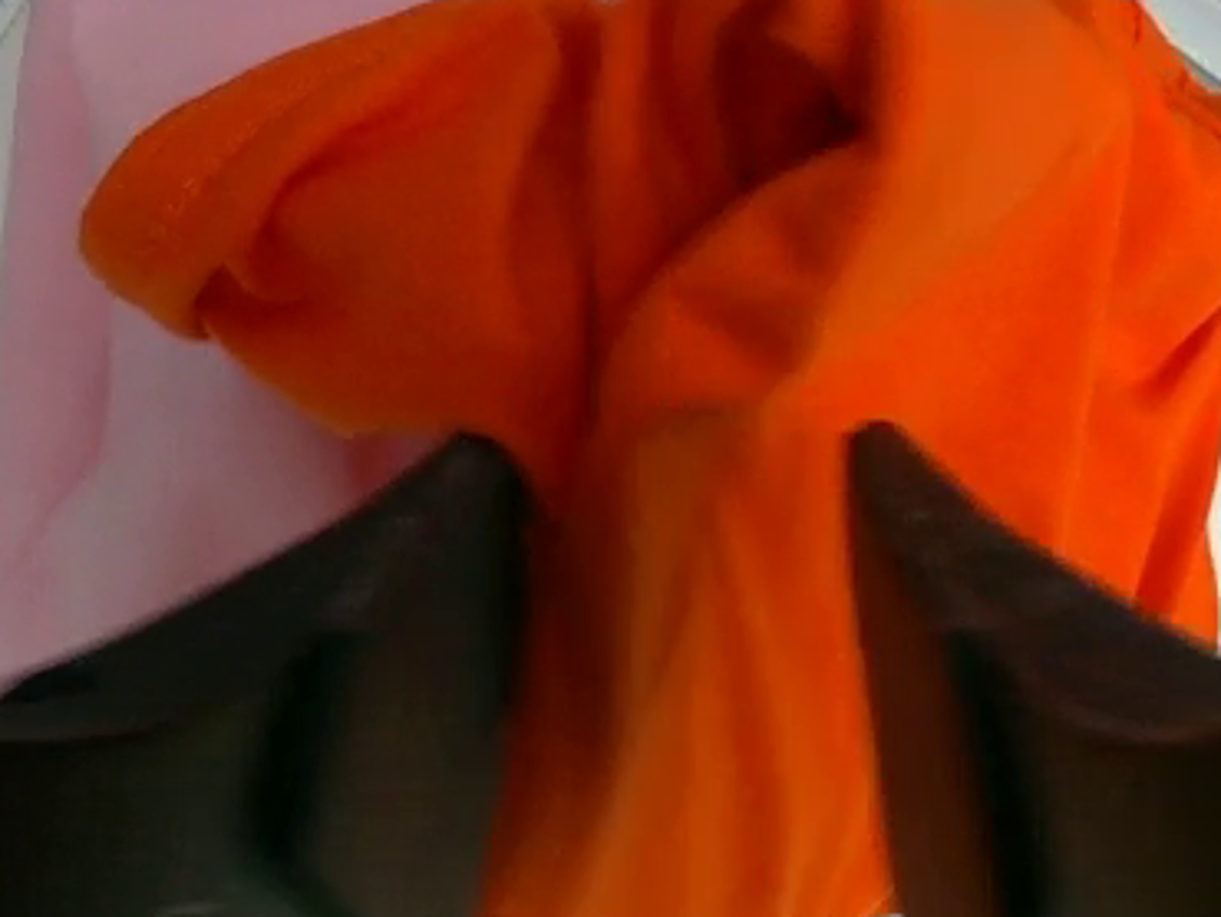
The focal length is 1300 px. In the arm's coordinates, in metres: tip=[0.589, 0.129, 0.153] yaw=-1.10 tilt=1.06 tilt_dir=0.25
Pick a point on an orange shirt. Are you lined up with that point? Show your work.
Orange shirt: pixel (483, 229)
Going straight down, the gripper lands at: (681, 439)
Offset right in the image ≈ -0.022 m
Offset up in the image ≈ 0.025 m
Image right, in the arm's axes = (cos(yaw), sin(yaw)) = (cos(-1.10), sin(-1.10)) = (0.454, -0.891)
Image up, in the arm's axes = (-sin(yaw), cos(yaw)) = (0.891, 0.454)
Move = offset right × image right + offset up × image up = -0.022 × (0.454, -0.891) + 0.025 × (0.891, 0.454) = (0.012, 0.031) m
New position = tip + move = (0.589, 0.129) + (0.012, 0.031) = (0.601, 0.160) m
Distance to move = √(0.012² + 0.031²) = 0.033 m
Lined up (within 0.02 m)? 0.033 ≥ 0.02, so no
